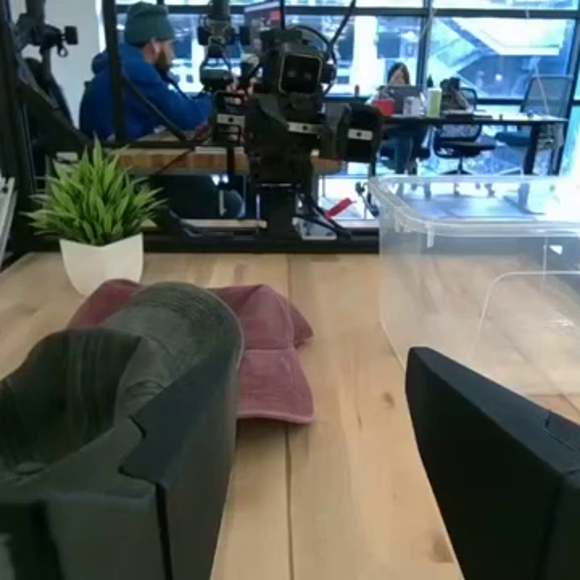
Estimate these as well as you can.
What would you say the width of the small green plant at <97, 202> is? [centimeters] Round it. 10cm.
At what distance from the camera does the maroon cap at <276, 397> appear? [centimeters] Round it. 37cm.
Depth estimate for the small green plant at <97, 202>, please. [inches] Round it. 22in.
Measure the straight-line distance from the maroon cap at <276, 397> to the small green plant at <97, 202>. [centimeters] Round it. 32cm.
